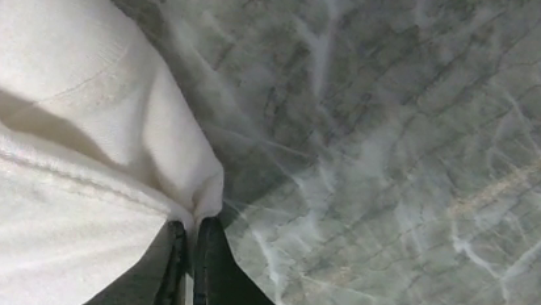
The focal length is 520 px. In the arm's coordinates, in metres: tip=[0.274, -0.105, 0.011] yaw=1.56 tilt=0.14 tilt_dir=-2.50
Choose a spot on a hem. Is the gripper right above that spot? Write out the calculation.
Hem: pixel (59, 162)
Where the gripper would land: (195, 222)
Error right in the picture ≈ -0.034 m
Error up in the picture ≈ 0.025 m
Picture right, in the arm's axes = (cos(yaw), sin(yaw)) = (cos(1.56), sin(1.56)) = (0.011, 1.000)
Picture up, in the arm's axes = (-sin(yaw), cos(yaw)) = (-1.000, 0.011)
Move = error right × picture right + error up × picture up = -0.034 × (0.011, 1.000) + 0.025 × (-1.000, 0.011) = (-0.025, -0.034) m
Goal = tip + move = (0.274, -0.105) + (-0.025, -0.034) = (0.249, -0.139) m
Length of the move = √((-0.025)² + (-0.034)²) = 0.042 m
Lined up (within 0.02 m)? 0.042 ≥ 0.02, so no
